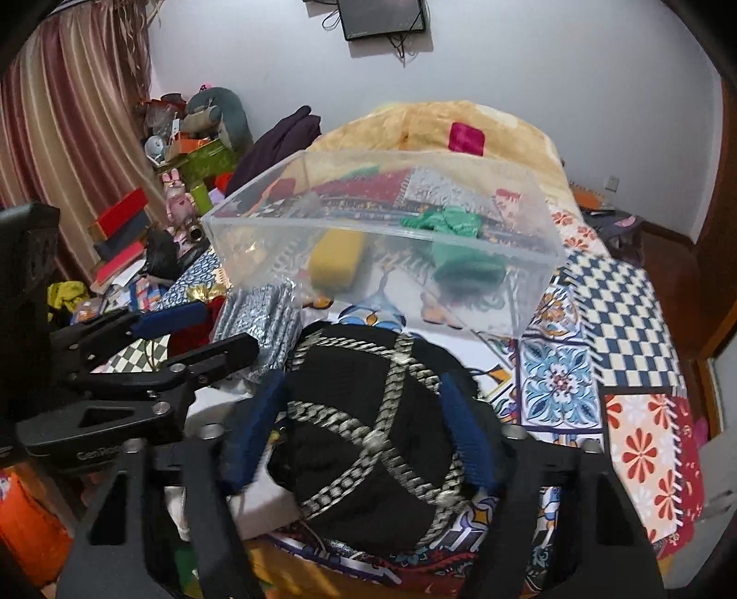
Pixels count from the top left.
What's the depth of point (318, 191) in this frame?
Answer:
32.6 centimeters
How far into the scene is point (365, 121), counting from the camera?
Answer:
64.8 centimeters
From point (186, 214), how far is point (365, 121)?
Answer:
78.3 centimeters
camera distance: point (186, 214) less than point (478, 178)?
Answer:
no
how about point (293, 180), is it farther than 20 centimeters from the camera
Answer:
yes
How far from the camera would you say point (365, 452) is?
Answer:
9.4 centimeters
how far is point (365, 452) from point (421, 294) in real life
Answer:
11.1 centimeters
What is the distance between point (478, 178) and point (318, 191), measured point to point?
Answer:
18.7 centimeters
